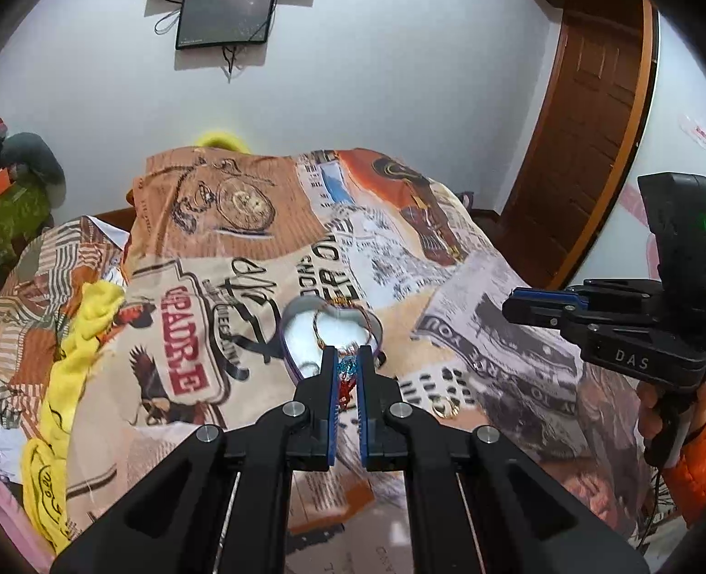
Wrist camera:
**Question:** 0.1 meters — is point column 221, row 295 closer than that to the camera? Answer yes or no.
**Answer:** no

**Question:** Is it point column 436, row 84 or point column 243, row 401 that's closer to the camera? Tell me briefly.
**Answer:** point column 243, row 401

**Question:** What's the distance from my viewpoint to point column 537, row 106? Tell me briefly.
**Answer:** Approximately 1.43 meters.

